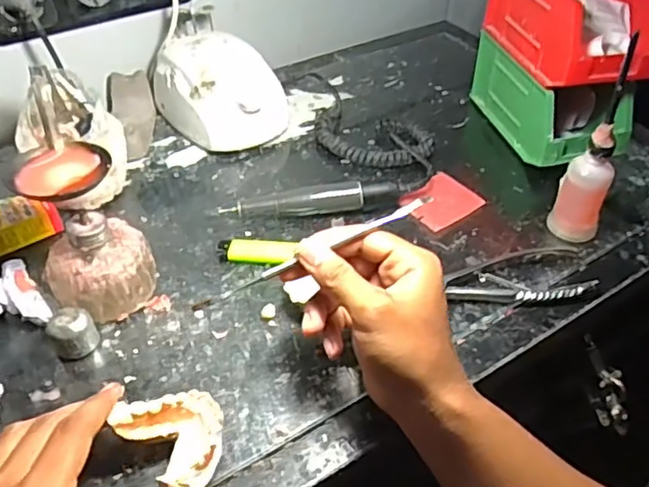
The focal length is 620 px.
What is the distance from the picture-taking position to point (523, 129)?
0.619m

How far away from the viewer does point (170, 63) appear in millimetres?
645

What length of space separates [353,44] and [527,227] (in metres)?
0.426

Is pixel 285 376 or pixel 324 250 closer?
pixel 324 250

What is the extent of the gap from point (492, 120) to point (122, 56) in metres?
0.418

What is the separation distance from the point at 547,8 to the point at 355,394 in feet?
1.267

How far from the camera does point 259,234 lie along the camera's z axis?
0.561 meters

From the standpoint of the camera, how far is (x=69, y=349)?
44.7 centimetres

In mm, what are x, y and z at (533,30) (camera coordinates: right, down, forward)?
(201, -204, 579)

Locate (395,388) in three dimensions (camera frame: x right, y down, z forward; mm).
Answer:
(43, 87, 372)

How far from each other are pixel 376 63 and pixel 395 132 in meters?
0.166

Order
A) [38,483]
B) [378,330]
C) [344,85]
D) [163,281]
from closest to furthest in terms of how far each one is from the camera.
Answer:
[38,483] < [378,330] < [163,281] < [344,85]

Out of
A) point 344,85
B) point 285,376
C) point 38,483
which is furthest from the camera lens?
point 344,85

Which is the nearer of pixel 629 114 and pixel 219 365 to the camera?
pixel 219 365

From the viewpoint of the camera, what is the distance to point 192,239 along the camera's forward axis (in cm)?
55.0

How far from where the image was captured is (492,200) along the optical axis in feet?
1.927

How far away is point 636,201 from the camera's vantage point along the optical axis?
1.920 feet

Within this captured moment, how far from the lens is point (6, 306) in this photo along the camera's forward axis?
1.574ft

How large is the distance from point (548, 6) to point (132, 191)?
42.3 cm

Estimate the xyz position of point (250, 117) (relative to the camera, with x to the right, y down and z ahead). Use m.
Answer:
(-0.075, -0.128, 0.631)

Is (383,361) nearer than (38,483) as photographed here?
No

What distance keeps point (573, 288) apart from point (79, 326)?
0.380 meters

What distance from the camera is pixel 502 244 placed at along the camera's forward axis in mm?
542
